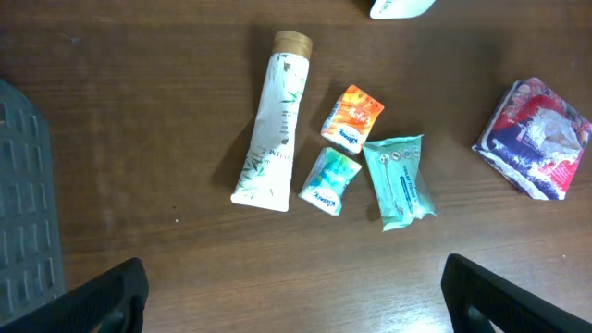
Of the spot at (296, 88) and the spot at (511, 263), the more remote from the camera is the spot at (511, 263).
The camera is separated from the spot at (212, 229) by 366 millimeters.
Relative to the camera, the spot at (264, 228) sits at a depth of 380 millimeters.
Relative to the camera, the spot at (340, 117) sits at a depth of 386 millimeters.
